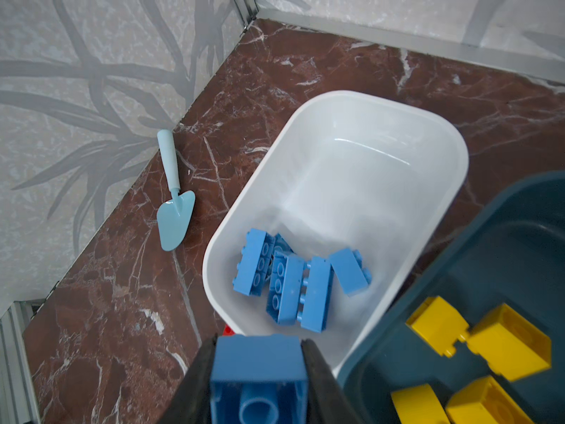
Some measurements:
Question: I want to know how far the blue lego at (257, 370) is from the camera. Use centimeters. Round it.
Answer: ~8cm

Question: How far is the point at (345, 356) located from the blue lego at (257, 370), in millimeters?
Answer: ~129mm

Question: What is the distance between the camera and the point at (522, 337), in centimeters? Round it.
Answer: ~19cm

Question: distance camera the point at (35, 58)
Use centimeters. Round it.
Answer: ~30cm

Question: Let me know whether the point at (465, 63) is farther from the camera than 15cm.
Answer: yes

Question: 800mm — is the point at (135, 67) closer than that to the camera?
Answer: yes

